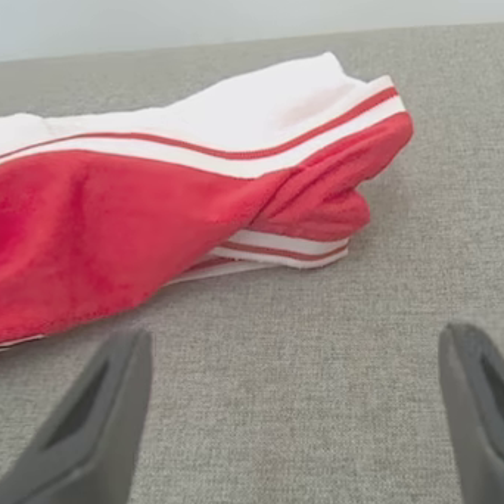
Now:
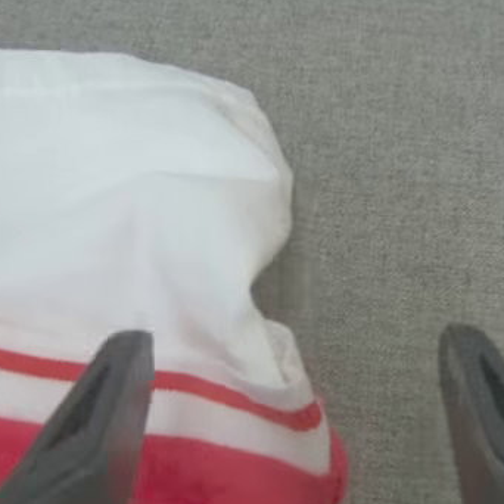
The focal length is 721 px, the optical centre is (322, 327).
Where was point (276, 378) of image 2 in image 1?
hidden
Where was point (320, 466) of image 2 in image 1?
out of view
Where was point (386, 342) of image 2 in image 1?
out of view
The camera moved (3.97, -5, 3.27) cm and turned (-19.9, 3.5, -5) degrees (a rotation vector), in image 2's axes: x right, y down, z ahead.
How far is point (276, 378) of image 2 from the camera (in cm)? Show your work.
Match in image 1: hidden, so can't triangulate
Estimated depth ≈ 13.9 cm
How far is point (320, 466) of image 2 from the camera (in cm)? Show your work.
Match in image 1: out of view, so can't triangulate
Estimated depth ≈ 13.7 cm
